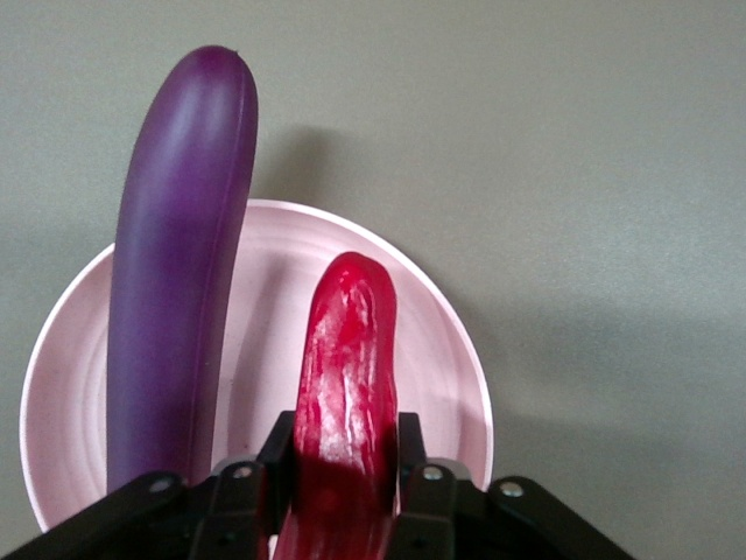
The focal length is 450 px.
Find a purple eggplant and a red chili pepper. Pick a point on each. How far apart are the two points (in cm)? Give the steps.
Purple eggplant: pixel (184, 195), depth: about 14.2 cm
Red chili pepper: pixel (340, 513), depth: about 13.3 cm
Gap in the image plane: about 10.8 cm
Depth gap = 14.2 - 13.3 = 0.9 cm
Distance = sqrt(gap in the image plane^2 + depth gap^2) = sqrt(10.8^2 + 0.9^2) = 10.8 cm
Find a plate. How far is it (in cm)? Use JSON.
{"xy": [288, 244], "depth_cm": 19.5}
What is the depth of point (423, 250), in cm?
20.7
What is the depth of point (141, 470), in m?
0.155
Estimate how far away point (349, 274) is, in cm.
14.2
